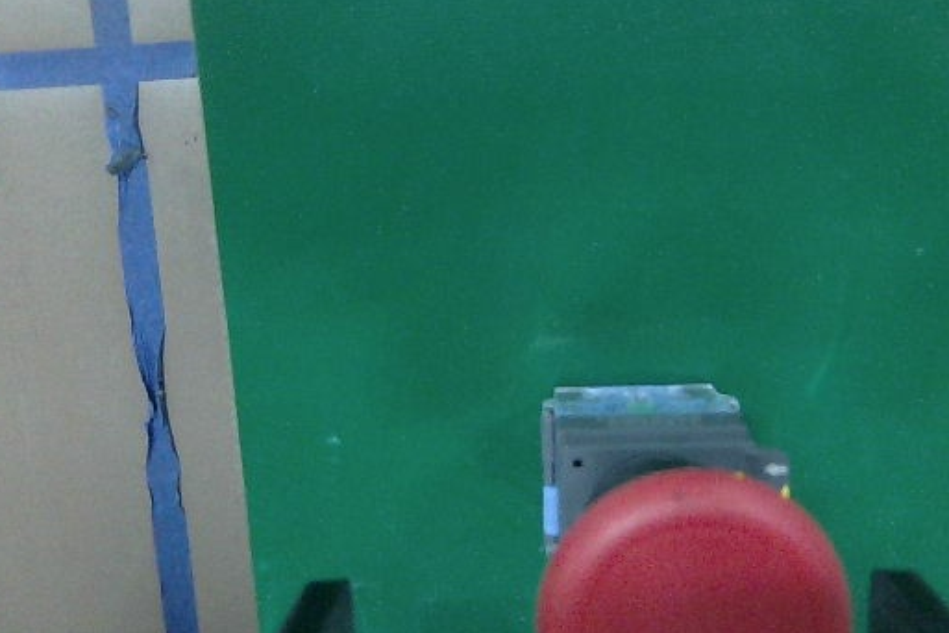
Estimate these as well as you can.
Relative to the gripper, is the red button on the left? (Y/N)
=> N
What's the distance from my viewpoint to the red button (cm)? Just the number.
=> 12.6
